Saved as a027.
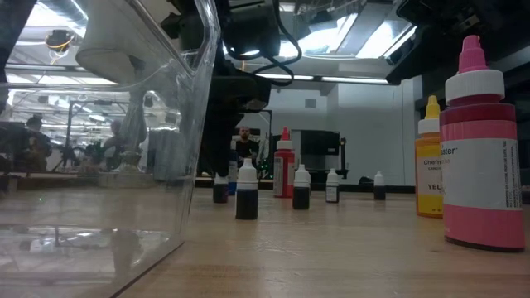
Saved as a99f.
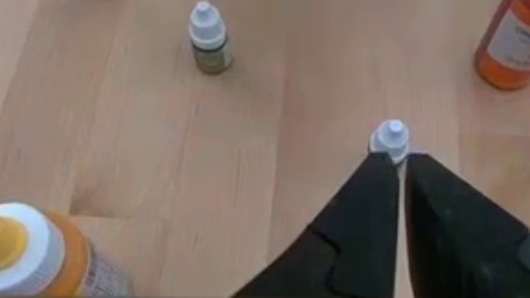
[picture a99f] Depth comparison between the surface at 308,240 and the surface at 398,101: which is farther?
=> That's the surface at 398,101.
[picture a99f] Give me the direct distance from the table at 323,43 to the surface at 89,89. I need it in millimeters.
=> About 126mm, straight-line.
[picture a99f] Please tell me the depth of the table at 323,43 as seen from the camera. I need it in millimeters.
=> The depth is 329mm.
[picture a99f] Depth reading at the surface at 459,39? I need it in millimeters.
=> Close to 327mm.
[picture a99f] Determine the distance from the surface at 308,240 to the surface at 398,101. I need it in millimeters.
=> Around 248mm.
